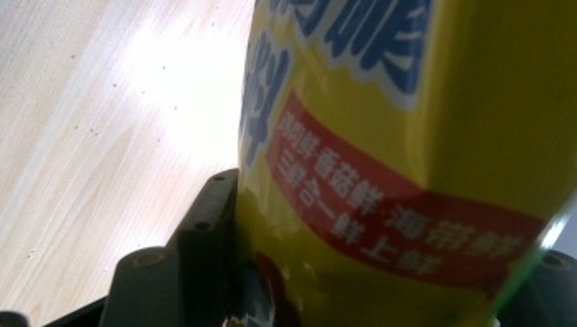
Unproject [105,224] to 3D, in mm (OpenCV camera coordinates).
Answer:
(-144, 49, 284)

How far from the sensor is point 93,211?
263 millimetres

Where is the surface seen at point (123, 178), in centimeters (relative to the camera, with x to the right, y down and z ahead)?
(-12.5, 1.2, 27.6)

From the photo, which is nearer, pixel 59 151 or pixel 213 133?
pixel 59 151

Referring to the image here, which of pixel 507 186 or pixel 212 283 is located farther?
pixel 212 283

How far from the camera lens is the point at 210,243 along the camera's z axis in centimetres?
7.4

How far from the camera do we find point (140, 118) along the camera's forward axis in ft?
0.856

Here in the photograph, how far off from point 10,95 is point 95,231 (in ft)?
0.444

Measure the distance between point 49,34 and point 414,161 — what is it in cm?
19.3

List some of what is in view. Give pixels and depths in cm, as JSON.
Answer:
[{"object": "bag", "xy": [404, 138], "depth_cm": 4.8}]

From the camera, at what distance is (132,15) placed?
21.4 cm

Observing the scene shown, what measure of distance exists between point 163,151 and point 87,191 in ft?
0.250

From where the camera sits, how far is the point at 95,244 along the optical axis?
283mm

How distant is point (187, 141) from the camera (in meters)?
0.336

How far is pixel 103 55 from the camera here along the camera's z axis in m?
0.208

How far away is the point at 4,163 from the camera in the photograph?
183mm

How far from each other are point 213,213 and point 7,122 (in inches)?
6.08

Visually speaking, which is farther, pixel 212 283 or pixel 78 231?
pixel 78 231
